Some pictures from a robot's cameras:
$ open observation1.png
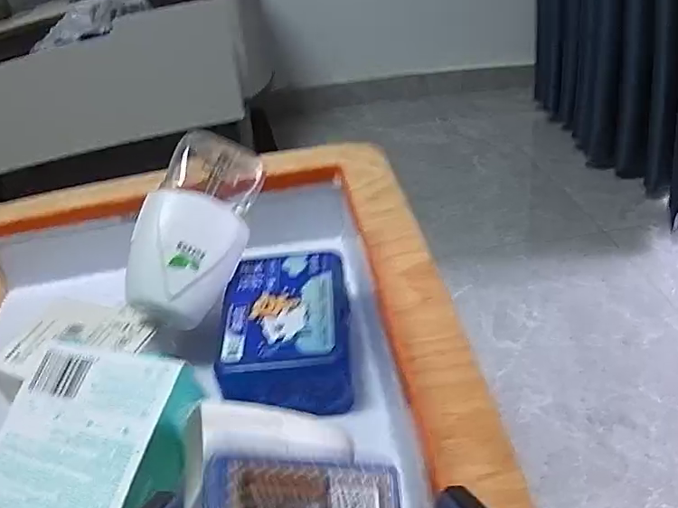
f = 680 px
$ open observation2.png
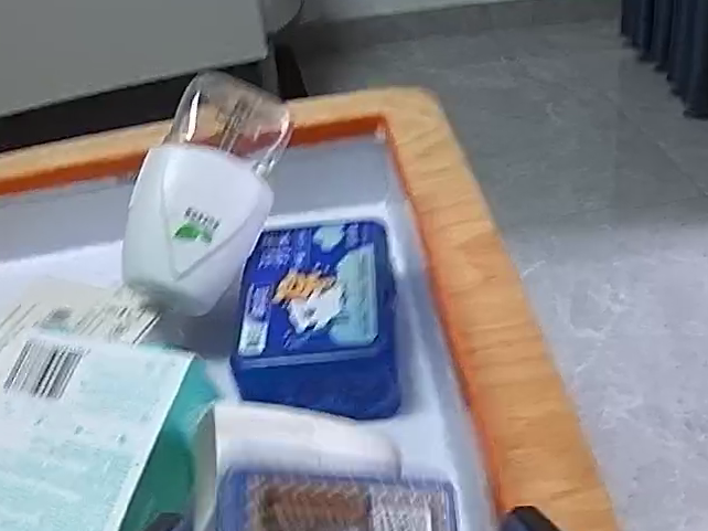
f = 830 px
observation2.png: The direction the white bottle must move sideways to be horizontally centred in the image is right.
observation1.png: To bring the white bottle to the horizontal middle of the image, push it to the right.
